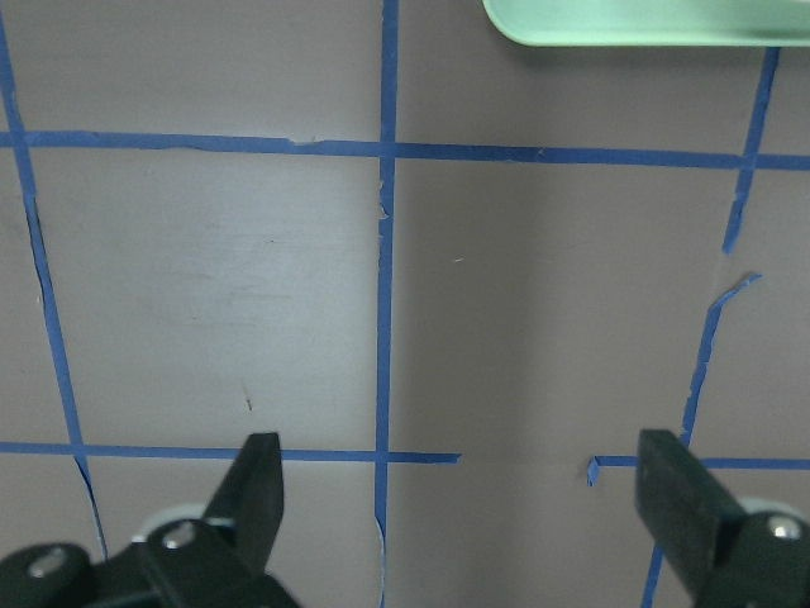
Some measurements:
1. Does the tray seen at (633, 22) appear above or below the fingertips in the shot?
above
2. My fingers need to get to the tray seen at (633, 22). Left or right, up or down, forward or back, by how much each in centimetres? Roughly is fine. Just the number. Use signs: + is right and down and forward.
(+12, -16, +25)
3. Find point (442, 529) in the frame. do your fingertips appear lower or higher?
higher
